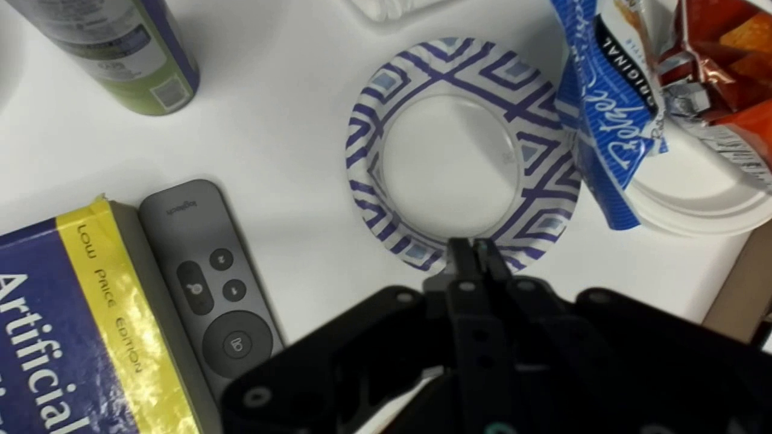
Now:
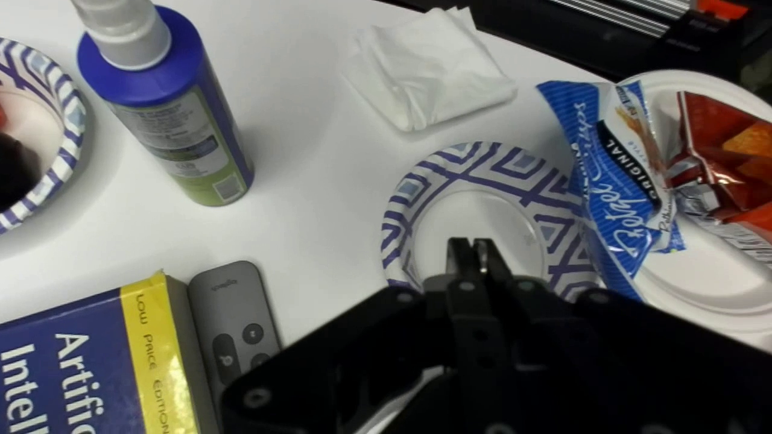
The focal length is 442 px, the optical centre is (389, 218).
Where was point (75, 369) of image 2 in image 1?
[19, 312]
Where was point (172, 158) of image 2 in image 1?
[91, 56]
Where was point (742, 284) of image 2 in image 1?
[716, 186]
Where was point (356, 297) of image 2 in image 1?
[330, 214]
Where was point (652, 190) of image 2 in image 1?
[650, 95]
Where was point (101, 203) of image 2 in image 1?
[12, 114]
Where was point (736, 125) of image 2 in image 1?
[737, 16]
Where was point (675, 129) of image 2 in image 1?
[669, 19]
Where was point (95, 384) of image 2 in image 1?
[46, 327]
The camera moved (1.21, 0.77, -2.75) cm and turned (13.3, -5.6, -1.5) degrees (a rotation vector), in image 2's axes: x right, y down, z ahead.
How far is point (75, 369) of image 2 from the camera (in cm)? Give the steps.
Match in image 1: (19, 312)
Lens distortion: small
Without the rotation = (19, 312) rotated by (-13.3, 5.6, 1.5) degrees = (60, 405)
Shift in y = 405 − 369 = 36 px
Pixels from centre = 405 − 218 = 187 px
Depth = (focal length × move down − pixels from centre × move ahead) / shift = (442 × 0.77 − 187 × (-2.75)) / 36 = (340.34 − (-514.25)) / 36 = 854.59 / 36 = 23.7 cm
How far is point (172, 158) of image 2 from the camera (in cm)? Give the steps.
Match in image 1: (91, 56)
Lens distortion: small
Without the rotation = (91, 56) rotated by (-13.3, 5.6, 1.5) degrees = (167, 164)
Shift in y = 164 − 158 = 6 px, too small to triangulate
Estimated depth ≈ 23.6 cm
